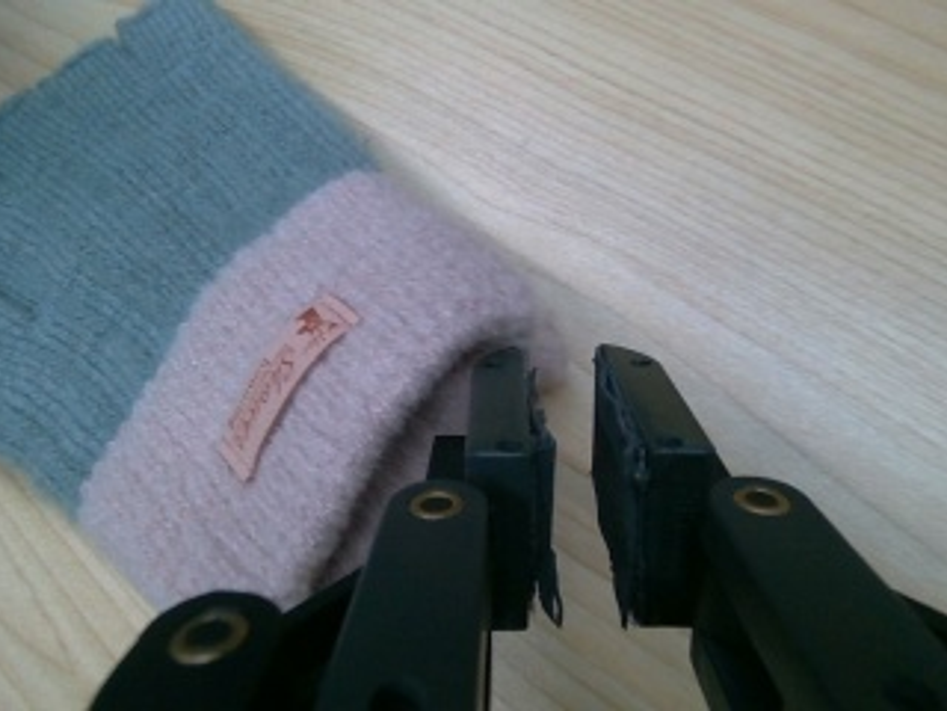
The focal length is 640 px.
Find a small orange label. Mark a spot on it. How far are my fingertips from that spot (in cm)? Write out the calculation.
Where the fingertips would meet: at (558, 404), depth: about 11.2 cm
Small orange label: at (327, 318), depth: about 10.2 cm
Forward = object depth - fingertip depth = 10.2 - 11.2 = -1.0 cm
Right of the fingertips: about -3.8 cm
Down from the fingertips: about -1.4 cm
Straight-line distance = sqrt(forward^2 + right^2 + down^2) = sqrt((-1.0)^2 + (-3.8)^2 + (-1.4)^2) = 4.2 cm
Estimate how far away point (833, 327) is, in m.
0.134
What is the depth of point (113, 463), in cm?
11.0
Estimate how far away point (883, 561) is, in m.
0.120
